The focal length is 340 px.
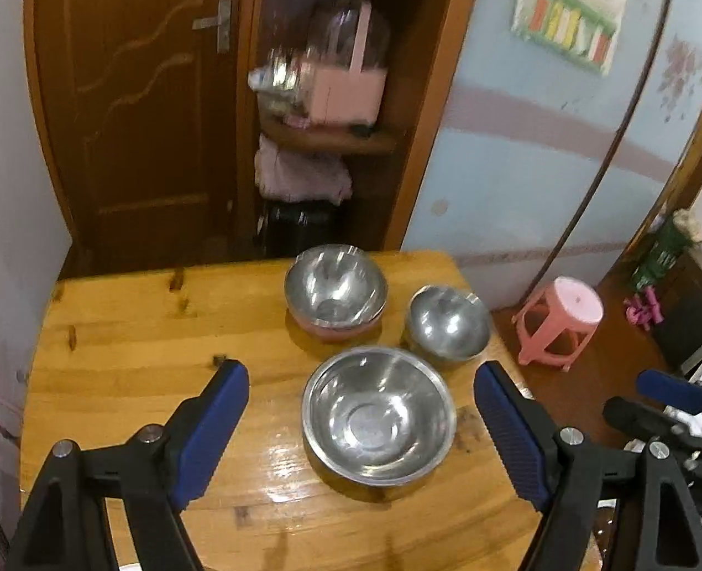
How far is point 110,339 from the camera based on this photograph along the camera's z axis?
361mm

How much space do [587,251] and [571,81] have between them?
3.110ft

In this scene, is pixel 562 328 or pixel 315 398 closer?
pixel 315 398

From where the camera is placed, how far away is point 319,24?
0.646 m

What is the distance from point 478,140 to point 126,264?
1.430 m

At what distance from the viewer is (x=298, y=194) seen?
0.983m

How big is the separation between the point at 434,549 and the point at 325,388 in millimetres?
211

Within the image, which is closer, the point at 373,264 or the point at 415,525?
the point at 415,525

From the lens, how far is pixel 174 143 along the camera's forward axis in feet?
3.625

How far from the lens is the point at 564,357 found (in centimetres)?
119.6

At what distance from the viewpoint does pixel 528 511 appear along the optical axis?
0.290m

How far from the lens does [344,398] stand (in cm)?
35.4

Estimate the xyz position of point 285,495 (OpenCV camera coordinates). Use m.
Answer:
(-0.065, 0.208, 0.288)

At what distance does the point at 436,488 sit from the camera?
310mm

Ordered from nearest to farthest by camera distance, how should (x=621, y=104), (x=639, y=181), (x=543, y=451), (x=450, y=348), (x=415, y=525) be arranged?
1. (x=543, y=451)
2. (x=415, y=525)
3. (x=450, y=348)
4. (x=621, y=104)
5. (x=639, y=181)

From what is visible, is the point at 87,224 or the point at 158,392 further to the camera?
the point at 87,224

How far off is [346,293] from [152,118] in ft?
3.676

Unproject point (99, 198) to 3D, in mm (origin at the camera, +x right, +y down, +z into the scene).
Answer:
(-1087, -364, 1138)

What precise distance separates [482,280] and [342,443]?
1025 millimetres

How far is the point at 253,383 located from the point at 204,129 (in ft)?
3.648

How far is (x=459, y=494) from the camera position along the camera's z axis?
1.003 ft

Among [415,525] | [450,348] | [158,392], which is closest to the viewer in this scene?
[415,525]

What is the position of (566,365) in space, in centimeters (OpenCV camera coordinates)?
(92.1, 35.0, 122.6)
